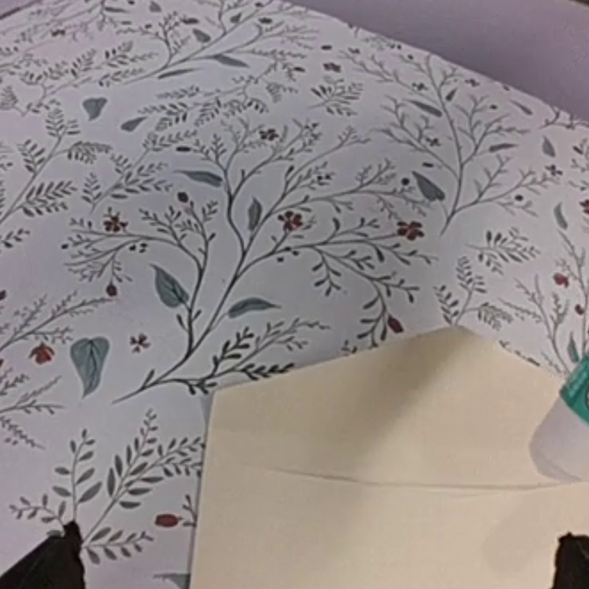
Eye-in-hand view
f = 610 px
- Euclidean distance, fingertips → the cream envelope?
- 162mm
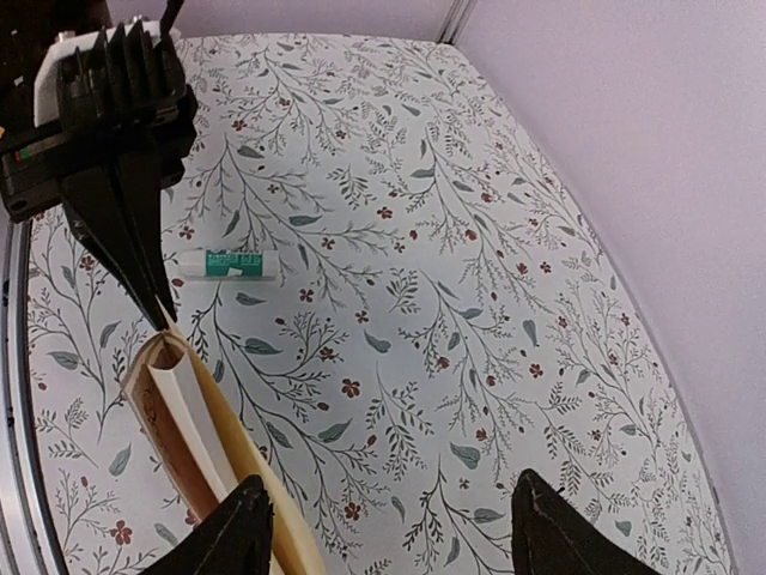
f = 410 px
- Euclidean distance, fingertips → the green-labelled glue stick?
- 289mm
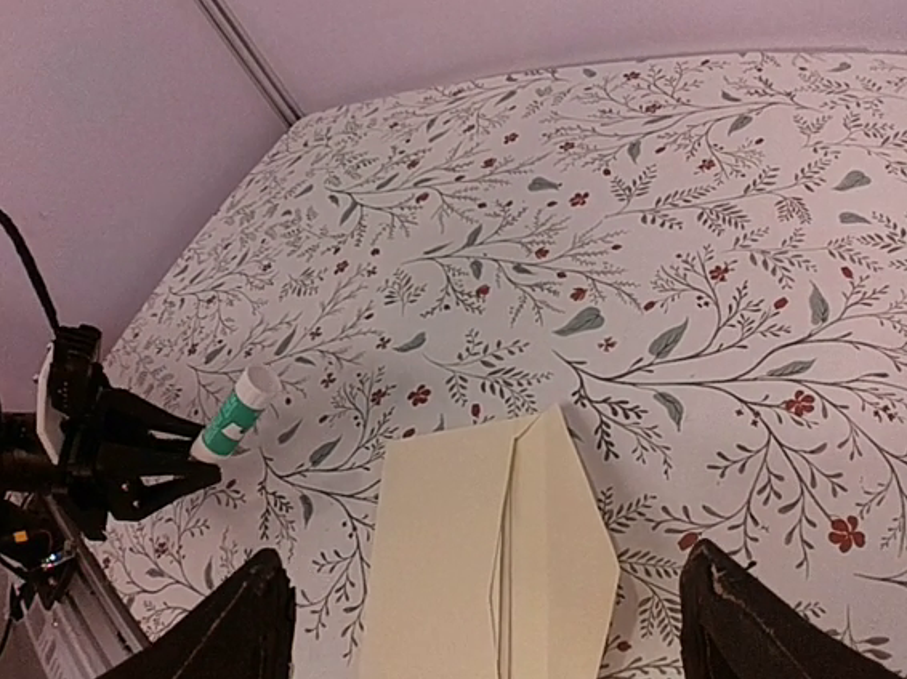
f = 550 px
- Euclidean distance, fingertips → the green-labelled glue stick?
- 220mm
